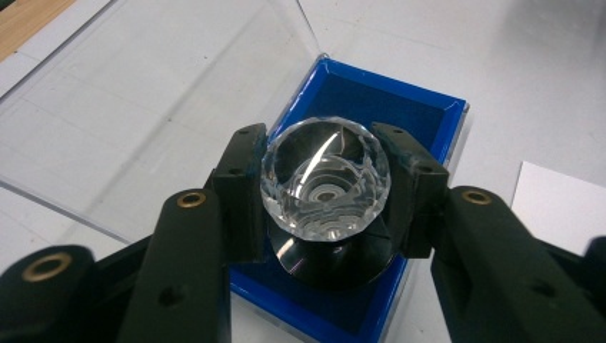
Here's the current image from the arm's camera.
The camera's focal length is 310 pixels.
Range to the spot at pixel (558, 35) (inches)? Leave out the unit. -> 7.7
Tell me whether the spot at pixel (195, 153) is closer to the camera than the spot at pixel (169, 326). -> no
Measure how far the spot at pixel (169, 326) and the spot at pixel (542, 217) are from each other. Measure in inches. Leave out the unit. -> 6.5
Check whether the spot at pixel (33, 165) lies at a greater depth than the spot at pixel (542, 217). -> yes
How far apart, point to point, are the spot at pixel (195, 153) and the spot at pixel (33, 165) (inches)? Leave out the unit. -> 3.9
